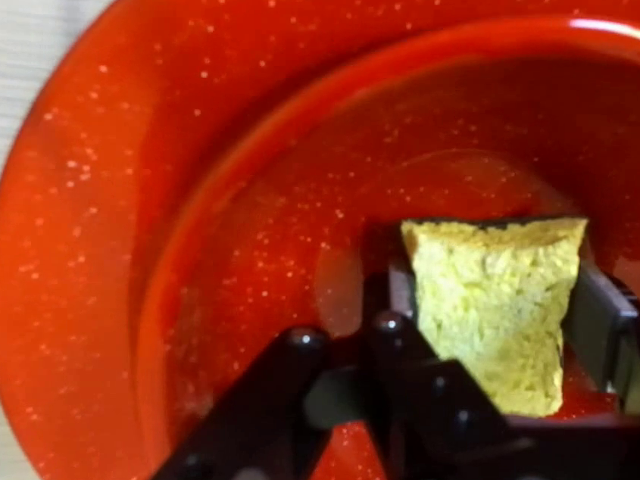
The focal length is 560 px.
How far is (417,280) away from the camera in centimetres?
15.0

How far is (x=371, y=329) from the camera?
0.409 ft

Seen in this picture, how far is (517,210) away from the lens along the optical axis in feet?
0.544

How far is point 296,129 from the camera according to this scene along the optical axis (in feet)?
0.443

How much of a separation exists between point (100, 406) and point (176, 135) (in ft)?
0.304

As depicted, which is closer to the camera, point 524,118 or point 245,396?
point 245,396

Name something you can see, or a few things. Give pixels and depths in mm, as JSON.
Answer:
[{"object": "red plate", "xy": [73, 244], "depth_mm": 168}, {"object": "yellow sponge", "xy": [497, 328], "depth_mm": 151}]

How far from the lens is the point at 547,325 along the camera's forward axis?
0.491 feet

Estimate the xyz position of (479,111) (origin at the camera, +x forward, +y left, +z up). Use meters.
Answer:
(0.146, -0.043, 0.035)

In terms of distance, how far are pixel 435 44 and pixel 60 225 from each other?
11.5 cm

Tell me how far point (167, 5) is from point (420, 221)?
0.087 meters

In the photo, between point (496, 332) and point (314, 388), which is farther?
point (496, 332)

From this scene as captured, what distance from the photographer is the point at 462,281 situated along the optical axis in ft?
0.490

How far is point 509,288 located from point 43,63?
137mm

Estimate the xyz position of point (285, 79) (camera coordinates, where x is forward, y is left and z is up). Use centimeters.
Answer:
(15.1, 0.9, 4.3)

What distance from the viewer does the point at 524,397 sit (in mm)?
155

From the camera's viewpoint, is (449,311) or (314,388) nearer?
(314,388)

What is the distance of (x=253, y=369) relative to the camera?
112 millimetres
